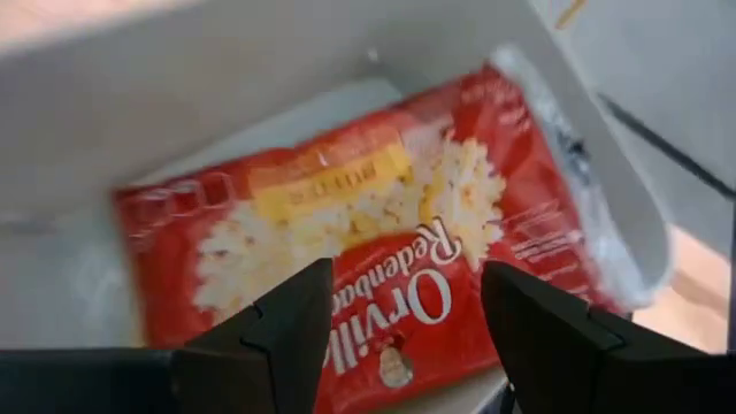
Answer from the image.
Along the gripper's pointing direction, the red Orville Redenbacher popcorn packet at column 380, row 253 lies ahead of the fingertips by 18 millimeters.
The left/right displacement of the red Orville Redenbacher popcorn packet at column 380, row 253 relative to the tool tip is 7 millimeters to the left.
